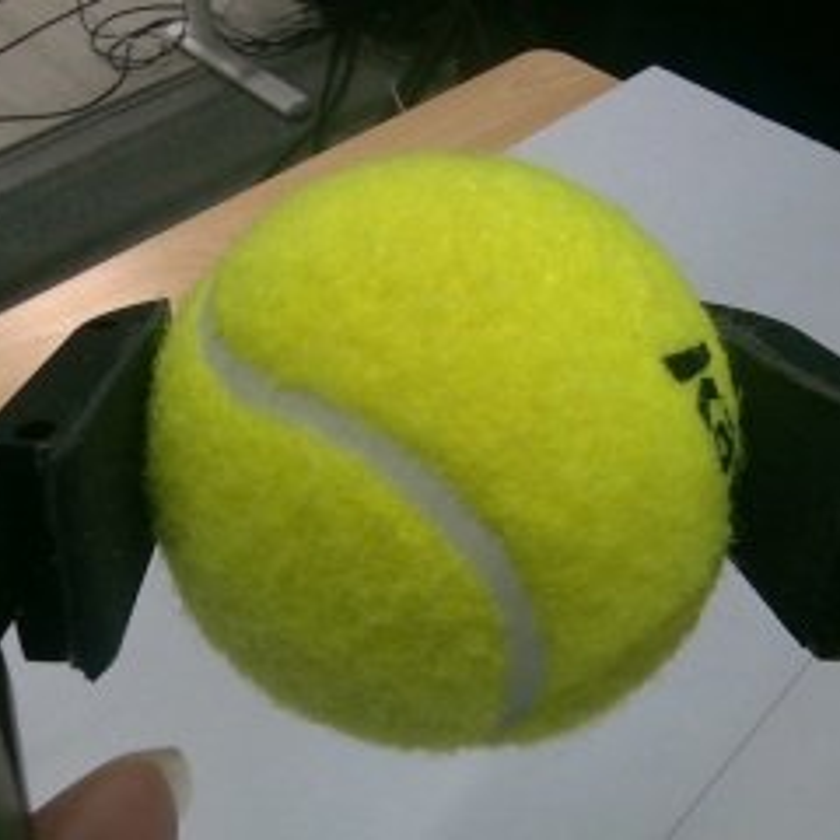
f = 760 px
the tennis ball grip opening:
2.6 in
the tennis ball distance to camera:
2.8 in
